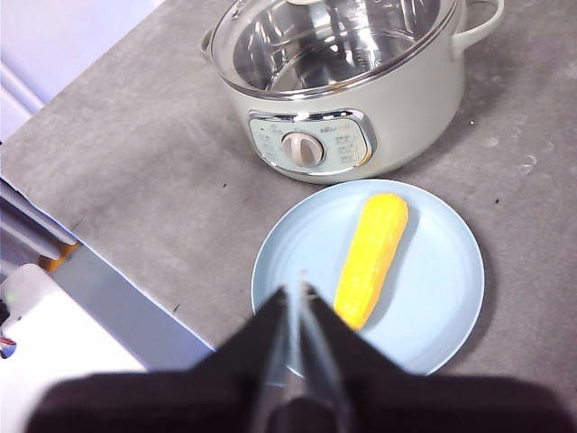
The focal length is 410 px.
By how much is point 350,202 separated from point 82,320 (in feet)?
1.049

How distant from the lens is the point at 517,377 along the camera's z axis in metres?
0.295

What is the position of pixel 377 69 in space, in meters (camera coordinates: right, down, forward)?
(0.064, -0.115, 0.322)

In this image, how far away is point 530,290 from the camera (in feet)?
1.068

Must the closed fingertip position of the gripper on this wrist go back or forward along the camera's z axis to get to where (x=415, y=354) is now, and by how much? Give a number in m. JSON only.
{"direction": "forward", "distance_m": 0.186}

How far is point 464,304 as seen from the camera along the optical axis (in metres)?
0.324

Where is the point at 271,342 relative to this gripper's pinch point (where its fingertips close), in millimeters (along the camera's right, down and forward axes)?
(-5, 2, -43)

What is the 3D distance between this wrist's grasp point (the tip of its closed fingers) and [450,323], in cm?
23.2

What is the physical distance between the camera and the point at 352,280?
13.26 inches

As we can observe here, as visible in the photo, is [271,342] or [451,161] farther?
[451,161]

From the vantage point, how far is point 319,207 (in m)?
0.418

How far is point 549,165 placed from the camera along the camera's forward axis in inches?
14.97

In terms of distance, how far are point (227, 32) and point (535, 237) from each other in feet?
1.176

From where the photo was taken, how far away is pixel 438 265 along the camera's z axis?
0.354 meters

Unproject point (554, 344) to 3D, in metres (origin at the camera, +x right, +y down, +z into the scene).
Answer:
(0.190, 0.095, 0.300)

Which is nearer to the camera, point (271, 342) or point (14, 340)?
point (271, 342)

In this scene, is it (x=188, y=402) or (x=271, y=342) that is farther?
(x=271, y=342)

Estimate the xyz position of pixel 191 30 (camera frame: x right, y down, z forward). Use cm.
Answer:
(-19.1, -34.0, 75.0)

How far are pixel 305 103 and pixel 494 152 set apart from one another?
20.3cm

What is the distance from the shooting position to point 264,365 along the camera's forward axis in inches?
3.21

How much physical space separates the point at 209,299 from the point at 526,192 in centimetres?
31.8

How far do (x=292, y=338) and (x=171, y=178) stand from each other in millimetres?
448

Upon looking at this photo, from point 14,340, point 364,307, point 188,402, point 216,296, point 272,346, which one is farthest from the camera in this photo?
point 14,340

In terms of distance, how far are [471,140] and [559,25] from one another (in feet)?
0.648

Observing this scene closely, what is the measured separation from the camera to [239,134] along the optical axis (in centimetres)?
54.3

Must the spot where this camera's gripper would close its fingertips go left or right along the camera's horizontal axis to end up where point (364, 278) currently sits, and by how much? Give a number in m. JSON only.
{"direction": "right", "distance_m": 0.057}

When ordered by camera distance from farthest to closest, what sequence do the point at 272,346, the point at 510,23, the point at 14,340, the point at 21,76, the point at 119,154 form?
the point at 21,76 > the point at 119,154 > the point at 510,23 > the point at 14,340 > the point at 272,346
